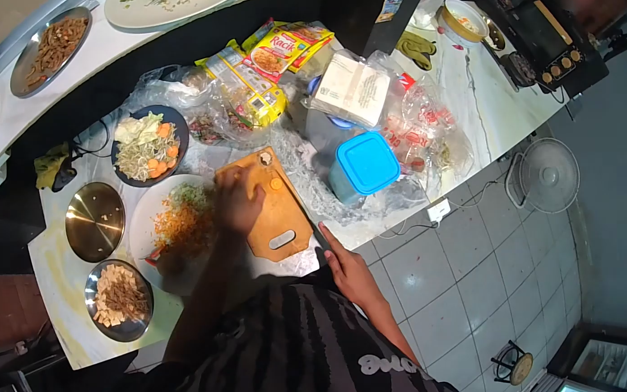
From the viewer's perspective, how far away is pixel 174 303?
51.4 cm

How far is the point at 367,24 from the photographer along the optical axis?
546 mm

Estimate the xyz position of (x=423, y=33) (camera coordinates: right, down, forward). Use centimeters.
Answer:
(37.9, -53.7, 75.4)

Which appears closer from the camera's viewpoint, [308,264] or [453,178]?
[308,264]

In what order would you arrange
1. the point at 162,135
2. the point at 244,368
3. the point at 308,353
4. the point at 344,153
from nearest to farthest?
the point at 244,368 → the point at 308,353 → the point at 344,153 → the point at 162,135

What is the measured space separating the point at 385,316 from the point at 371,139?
0.311 m

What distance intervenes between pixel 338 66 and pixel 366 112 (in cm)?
9.0

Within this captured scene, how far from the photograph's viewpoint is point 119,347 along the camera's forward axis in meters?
0.468

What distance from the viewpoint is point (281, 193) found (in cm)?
57.9

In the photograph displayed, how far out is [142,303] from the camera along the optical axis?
497 millimetres

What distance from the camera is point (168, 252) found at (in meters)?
0.516

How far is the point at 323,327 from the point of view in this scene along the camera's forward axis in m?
0.322

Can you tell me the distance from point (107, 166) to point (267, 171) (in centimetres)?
41.7

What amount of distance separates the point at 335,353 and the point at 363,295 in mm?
197

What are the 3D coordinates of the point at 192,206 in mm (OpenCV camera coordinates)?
(-247, 20, 533)

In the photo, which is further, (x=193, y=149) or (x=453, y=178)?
(x=453, y=178)

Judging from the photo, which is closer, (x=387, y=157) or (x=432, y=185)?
(x=387, y=157)

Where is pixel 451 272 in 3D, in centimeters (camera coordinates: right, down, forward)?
(89.6, 46.7, 157.5)

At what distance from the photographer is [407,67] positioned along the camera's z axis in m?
0.712

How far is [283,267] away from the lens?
1.829ft

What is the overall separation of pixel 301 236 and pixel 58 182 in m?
0.681

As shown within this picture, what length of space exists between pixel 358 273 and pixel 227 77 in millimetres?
510

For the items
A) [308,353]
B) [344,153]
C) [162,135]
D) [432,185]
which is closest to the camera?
[308,353]
